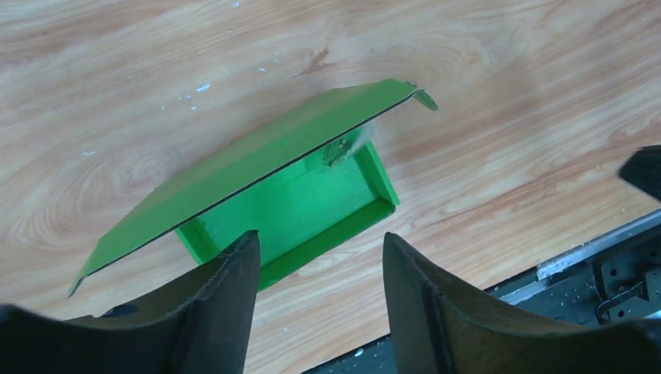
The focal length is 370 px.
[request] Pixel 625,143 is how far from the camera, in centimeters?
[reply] 30.0 centimeters
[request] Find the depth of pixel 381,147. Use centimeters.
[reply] 25.9 centimeters
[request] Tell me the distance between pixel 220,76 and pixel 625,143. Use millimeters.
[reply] 313 millimeters
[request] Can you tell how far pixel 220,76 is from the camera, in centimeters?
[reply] 23.1 centimeters
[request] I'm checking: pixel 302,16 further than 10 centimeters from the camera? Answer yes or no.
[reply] yes
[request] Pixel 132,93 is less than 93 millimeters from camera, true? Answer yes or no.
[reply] no
